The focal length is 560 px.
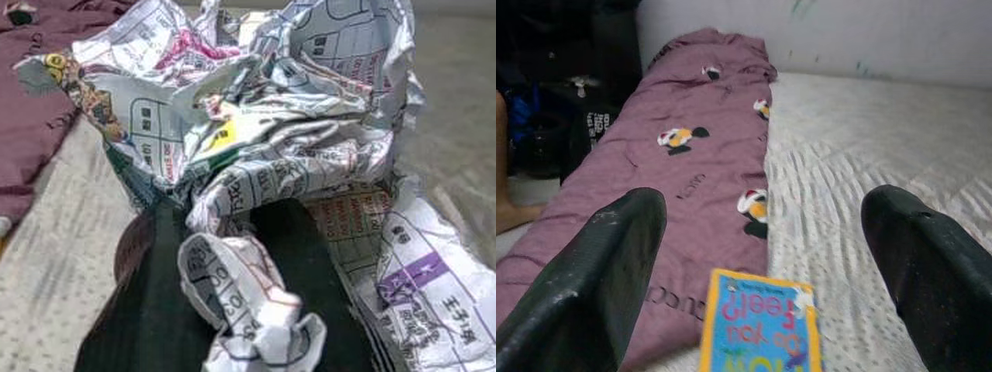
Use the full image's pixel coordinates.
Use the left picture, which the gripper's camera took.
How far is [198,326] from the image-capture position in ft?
0.203

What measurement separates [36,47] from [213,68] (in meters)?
1.038

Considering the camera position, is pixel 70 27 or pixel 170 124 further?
pixel 70 27

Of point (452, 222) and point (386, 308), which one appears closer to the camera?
point (386, 308)

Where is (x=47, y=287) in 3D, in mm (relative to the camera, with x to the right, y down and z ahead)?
(-220, 111, 595)

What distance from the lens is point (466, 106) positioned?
101.0 centimetres

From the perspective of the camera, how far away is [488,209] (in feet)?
2.523

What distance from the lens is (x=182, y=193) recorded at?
0.086 m

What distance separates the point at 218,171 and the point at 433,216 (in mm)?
47

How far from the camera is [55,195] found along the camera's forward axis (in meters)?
0.727

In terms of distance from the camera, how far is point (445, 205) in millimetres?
770

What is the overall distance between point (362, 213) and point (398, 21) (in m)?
0.041

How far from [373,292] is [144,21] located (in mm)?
78

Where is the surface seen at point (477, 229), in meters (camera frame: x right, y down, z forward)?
(0.277, 0.053, 0.734)

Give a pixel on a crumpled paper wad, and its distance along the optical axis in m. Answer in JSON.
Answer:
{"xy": [263, 117], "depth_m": 0.099}

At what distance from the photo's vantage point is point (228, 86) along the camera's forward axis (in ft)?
0.363

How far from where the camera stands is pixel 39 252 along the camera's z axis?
25.07 inches
